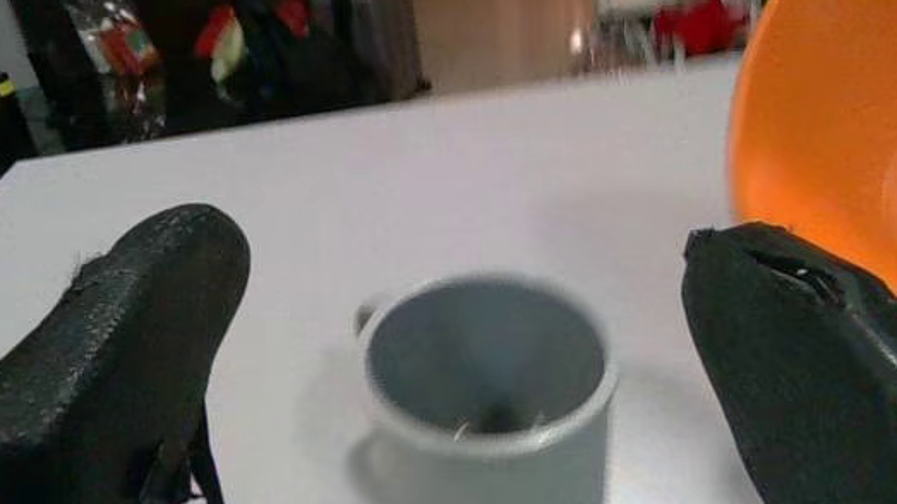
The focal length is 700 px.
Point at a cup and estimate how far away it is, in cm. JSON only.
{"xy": [489, 379], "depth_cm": 26.5}
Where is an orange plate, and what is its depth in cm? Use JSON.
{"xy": [839, 114], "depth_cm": 23.2}
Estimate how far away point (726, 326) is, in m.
0.089
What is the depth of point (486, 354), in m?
0.264
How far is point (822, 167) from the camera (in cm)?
23.1
